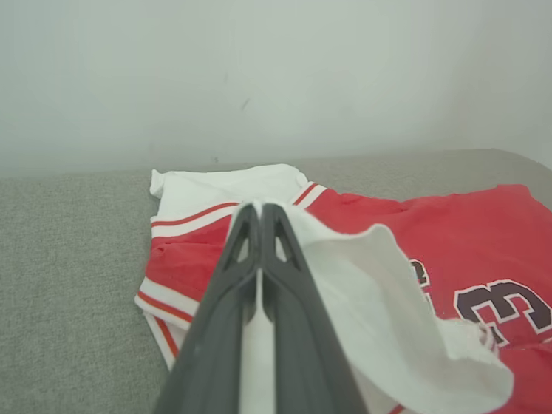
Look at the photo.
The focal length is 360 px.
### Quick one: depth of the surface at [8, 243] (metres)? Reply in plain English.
In this image, the depth of the surface at [8, 243] is roughly 0.222 m.

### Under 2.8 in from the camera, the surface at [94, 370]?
No

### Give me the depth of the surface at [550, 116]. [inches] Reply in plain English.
From the viewpoint of this photo, the surface at [550, 116] is 33.4 in away.

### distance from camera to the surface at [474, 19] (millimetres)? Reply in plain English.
The z-distance from the camera to the surface at [474, 19] is 576 mm.

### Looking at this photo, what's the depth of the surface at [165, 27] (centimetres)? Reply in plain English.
From the viewpoint of this photo, the surface at [165, 27] is 38.9 cm away.

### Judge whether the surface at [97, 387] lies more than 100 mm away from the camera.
Yes

